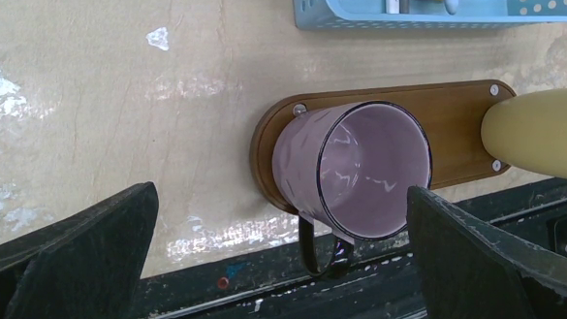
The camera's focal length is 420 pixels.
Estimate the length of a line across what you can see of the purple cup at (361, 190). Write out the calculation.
Real size ≈ 8.9 cm
Opposite edges: (332, 108), (379, 238)
Size in the image = √((379 − 332)² + (238 − 108)²) = 138 px
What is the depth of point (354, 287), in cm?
39.1
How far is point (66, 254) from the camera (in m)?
0.090
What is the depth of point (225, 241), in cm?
34.2
